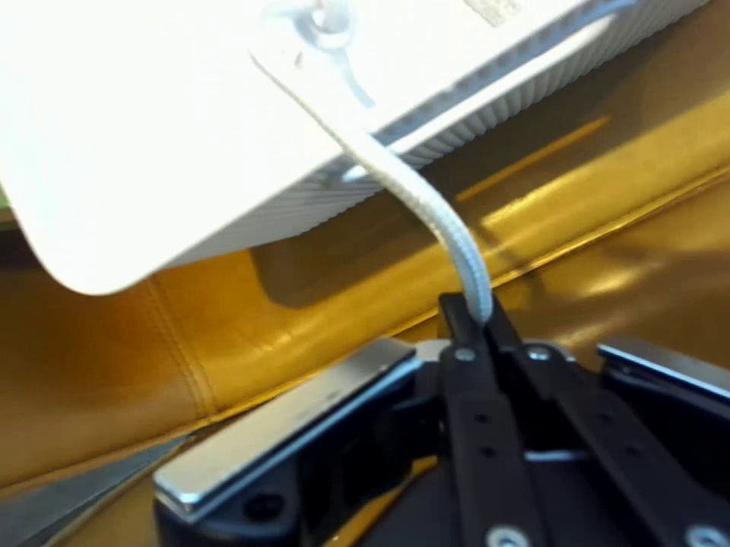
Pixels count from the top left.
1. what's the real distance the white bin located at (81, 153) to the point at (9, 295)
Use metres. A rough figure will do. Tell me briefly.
roughly 0.11 meters
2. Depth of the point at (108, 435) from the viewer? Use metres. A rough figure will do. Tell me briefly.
It's roughly 0.27 meters from the lens.
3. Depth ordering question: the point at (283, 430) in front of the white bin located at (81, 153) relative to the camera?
yes
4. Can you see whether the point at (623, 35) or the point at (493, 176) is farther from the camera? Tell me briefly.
My answer is the point at (493, 176).
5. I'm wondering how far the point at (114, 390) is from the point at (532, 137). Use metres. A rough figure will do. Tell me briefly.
roughly 0.25 meters
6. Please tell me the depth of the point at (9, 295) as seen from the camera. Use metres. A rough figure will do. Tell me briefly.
Roughly 0.27 meters from the viewpoint.
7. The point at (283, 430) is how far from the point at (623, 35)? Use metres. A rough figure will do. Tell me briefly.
Approximately 0.21 meters.
